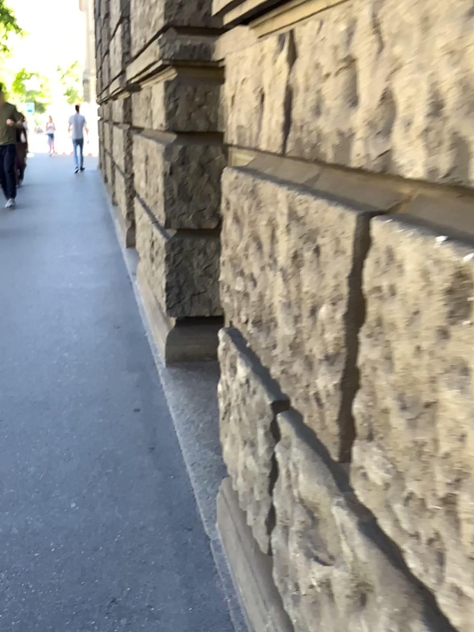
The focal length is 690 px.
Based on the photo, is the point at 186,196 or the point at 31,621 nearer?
the point at 31,621

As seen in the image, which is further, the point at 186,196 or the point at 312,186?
the point at 186,196

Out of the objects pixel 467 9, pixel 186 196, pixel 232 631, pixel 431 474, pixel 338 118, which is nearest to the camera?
pixel 467 9

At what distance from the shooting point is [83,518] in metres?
2.47

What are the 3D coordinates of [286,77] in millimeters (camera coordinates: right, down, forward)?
(102, -490, 1440)

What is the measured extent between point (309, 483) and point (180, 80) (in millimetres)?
2921

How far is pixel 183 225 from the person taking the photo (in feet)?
12.7

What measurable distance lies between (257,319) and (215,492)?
1054 mm

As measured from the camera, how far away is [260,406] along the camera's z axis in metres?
1.78

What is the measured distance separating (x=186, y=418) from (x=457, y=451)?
2580 millimetres

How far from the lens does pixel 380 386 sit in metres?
1.01

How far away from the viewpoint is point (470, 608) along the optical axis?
783mm

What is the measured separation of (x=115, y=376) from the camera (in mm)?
3896

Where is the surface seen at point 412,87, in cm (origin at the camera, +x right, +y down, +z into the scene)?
(22, -29, 90)

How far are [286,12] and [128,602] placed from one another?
1661mm

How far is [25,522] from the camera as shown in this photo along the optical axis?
7.99 feet

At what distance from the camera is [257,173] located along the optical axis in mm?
1813

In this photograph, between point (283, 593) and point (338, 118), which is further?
point (283, 593)

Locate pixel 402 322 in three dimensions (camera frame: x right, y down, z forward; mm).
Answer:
(223, 9, 936)

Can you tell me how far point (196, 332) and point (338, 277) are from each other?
285 centimetres

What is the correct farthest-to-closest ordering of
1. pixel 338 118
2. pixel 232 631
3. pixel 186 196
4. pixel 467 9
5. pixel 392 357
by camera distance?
pixel 186 196 → pixel 232 631 → pixel 338 118 → pixel 392 357 → pixel 467 9

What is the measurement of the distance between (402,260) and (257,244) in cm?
84

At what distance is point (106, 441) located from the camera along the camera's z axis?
10.2 feet
